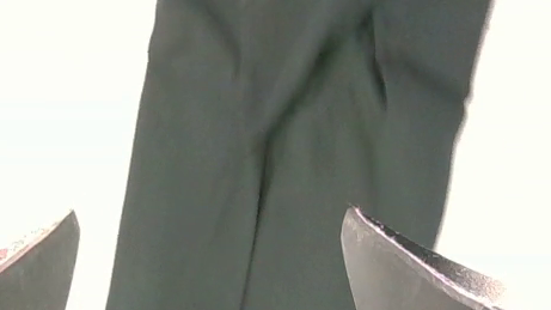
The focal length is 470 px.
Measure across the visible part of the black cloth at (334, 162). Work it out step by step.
Actual size ≈ 26.0 cm
Opposite edges: (135, 137), (447, 177)
Size in the image = sqrt((447 - 135)^2 + (177 - 137)^2) = 315 px
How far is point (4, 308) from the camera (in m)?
0.097
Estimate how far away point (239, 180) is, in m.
0.379
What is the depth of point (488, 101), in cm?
29.2
